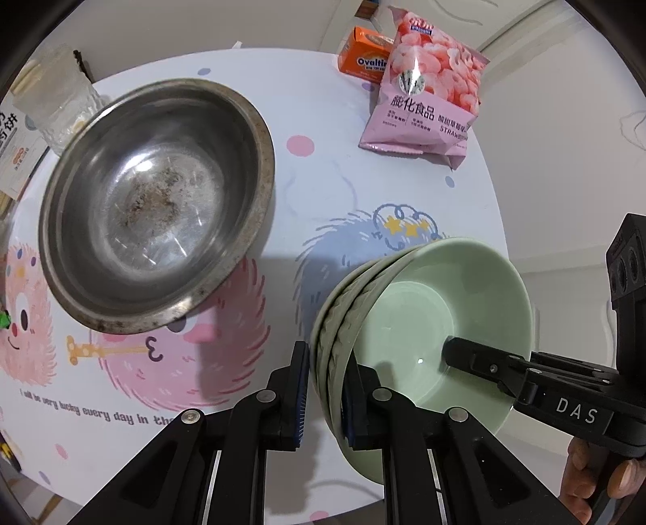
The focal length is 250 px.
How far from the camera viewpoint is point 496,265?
103 mm

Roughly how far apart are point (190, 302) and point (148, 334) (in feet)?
0.26

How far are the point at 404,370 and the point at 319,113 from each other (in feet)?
0.78

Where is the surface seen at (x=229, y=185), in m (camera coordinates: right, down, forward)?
(-0.070, -0.072, 0.164)

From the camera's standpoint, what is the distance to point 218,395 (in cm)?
16.6

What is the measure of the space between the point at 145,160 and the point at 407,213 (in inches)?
9.66

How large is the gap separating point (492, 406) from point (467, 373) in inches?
1.19

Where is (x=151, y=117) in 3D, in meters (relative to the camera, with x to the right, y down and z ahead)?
(-0.138, -0.133, 0.128)

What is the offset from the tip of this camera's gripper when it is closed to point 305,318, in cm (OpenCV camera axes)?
(-1.4, -0.8, 5.9)

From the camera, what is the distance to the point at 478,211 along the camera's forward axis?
0.842 feet

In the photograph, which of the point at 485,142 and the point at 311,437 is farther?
the point at 485,142

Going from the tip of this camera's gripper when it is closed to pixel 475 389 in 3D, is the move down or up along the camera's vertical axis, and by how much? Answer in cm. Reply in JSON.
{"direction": "down", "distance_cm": 3.1}

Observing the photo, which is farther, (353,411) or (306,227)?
(306,227)

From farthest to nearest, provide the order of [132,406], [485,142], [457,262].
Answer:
1. [485,142]
2. [132,406]
3. [457,262]

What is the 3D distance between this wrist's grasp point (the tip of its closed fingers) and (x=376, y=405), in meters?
0.06

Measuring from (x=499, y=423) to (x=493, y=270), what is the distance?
0.286 feet

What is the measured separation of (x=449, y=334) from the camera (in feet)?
0.47

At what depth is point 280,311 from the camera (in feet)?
0.60

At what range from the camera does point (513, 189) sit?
30.85 inches

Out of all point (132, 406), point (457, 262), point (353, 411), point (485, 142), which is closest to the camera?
point (353, 411)

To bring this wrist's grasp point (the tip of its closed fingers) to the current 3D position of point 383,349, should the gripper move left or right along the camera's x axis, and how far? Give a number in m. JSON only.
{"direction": "right", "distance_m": 0.033}

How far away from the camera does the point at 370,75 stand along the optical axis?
218 millimetres

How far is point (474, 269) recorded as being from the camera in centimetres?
11.5

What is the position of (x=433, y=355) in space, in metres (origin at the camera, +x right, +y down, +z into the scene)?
(0.069, 0.045, 0.142)

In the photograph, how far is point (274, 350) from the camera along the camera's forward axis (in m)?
0.18

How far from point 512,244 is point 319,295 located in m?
1.09

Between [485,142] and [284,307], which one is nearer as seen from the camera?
[284,307]
